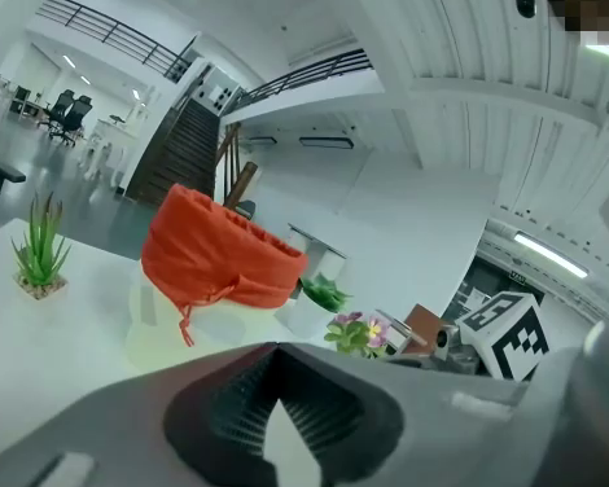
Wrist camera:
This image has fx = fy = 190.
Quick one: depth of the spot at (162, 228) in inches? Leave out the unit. 6
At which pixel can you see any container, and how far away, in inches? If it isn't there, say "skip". (220, 255), 5 inches
